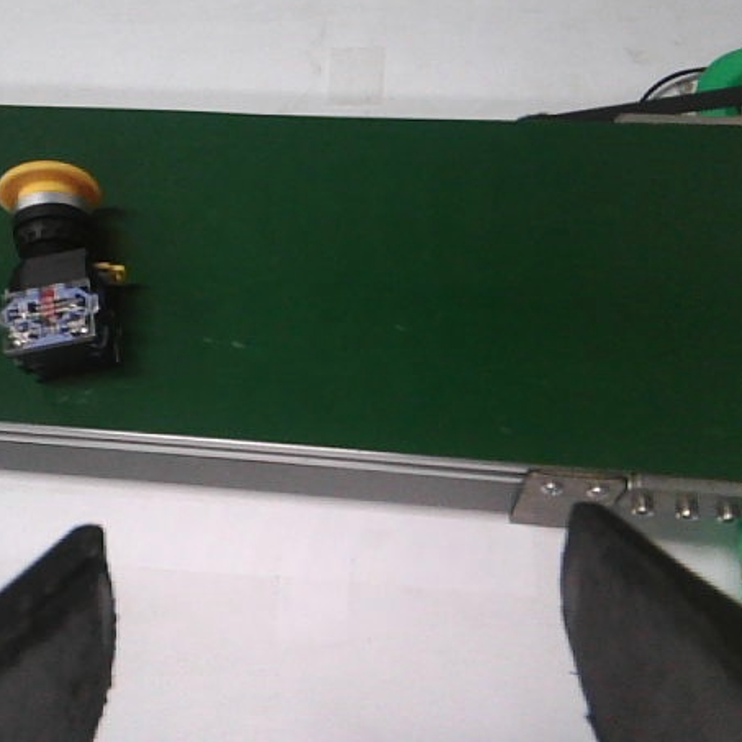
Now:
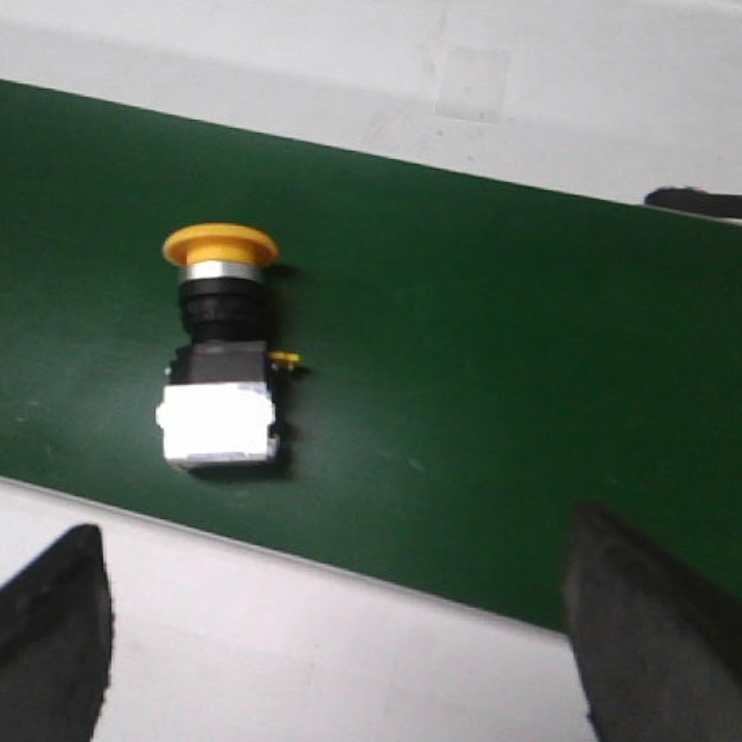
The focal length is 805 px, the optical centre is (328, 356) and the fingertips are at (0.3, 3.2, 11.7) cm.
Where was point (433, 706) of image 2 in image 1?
[391, 593]
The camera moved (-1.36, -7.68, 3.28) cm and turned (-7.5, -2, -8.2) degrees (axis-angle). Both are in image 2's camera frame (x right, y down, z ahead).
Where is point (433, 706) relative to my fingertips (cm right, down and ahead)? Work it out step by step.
Same point in image 1: (391, 593)
Lens distortion: small
Without the rotation = (391, 593) rotated by (7.5, 2, 8.2) degrees = (391, 491)
Shift in y = 491 − 706 = -215 px
Pixels from centre = 491 − 356 = 135 px
Depth = (focal length × move down − pixels from centre × move ahead) / shift = (805 × (-7.68) − 135 × 3.28) / (-215) = (-6182.4 − 442.8) / (-215) = -6625.2 / (-215) = 30.8 cm
Right of the camera = (x − centre x) × depth / focal length = (433 − 328) × 30.8 / 805 = 4.0 cm
Down from the camera = (y − centre y) × depth / focal length = (706 − 356) × 30.8 / 805 = 13.4 cm
From the fingertips = (right, down, depth) − fingertips = (4.0, 13.4, 30.8) − (0.3, 3.2, 11.7) = (3.7, 10.2, 19.1) cm
Between the fingers? no
